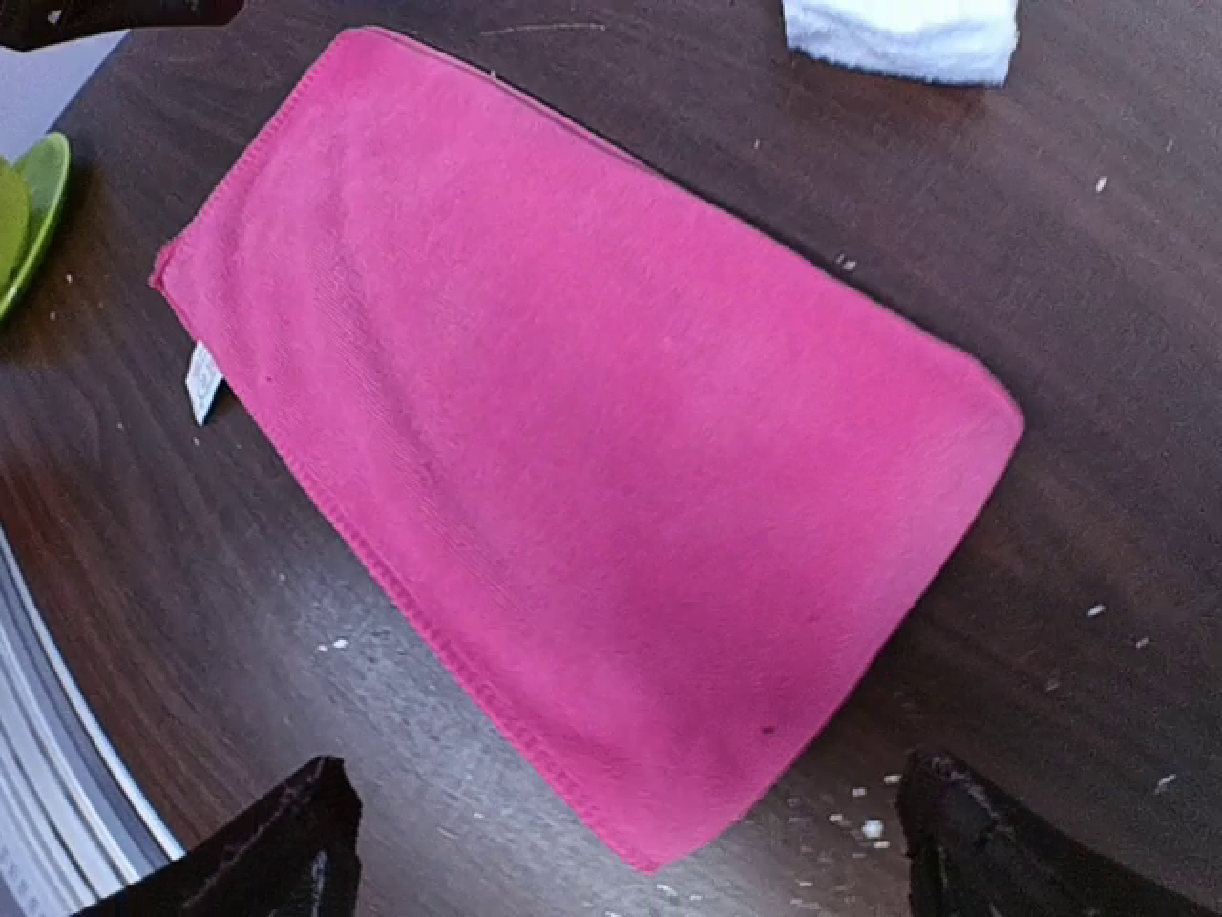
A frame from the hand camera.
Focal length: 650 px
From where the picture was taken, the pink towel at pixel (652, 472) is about 16.9 centimeters away.
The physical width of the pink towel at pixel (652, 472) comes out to 14.4 centimeters.
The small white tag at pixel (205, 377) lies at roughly 21.4 centimeters from the camera.
